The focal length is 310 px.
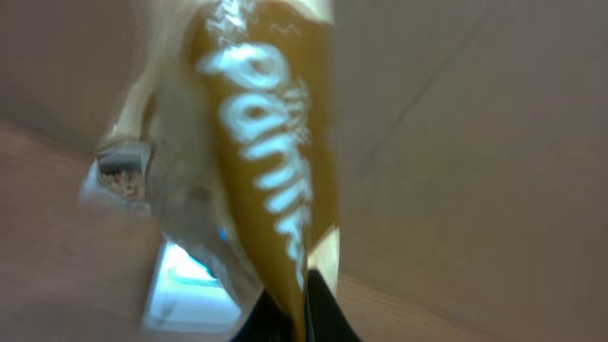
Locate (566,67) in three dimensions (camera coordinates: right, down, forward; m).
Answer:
(0.211, -0.081, 0.242)

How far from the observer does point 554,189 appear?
1.024 ft

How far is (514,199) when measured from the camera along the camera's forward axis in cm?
32.8

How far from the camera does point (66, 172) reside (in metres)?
0.384

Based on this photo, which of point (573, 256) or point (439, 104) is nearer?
point (439, 104)

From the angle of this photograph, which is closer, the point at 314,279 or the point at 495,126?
the point at 314,279

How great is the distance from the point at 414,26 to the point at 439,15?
0.062ft

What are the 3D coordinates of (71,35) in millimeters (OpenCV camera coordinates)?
(-240, -141, 319)

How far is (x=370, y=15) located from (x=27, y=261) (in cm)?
39.9

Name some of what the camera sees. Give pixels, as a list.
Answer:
- brown-and-yellow snack packet [261, 142]

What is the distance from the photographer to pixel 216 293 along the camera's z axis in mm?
345

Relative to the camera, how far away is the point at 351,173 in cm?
35.4

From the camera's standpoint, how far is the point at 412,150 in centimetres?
31.8

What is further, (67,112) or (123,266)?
(67,112)

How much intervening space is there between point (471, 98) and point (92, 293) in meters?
0.410

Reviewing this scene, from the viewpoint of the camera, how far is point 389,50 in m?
0.263

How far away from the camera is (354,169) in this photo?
1.144 ft

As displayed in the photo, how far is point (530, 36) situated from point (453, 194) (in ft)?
0.553
